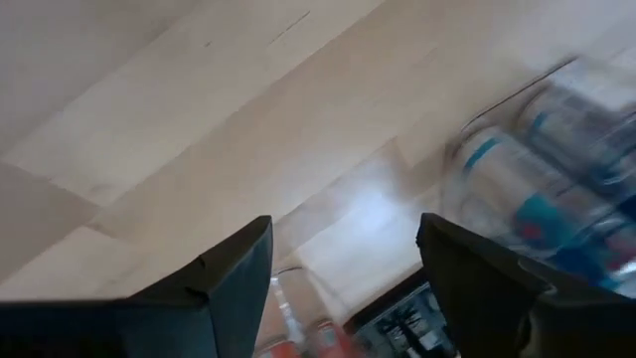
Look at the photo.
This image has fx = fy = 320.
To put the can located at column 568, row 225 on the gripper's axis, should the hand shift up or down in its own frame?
down
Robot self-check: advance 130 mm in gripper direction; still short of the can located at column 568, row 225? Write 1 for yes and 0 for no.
0
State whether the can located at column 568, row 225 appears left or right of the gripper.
right
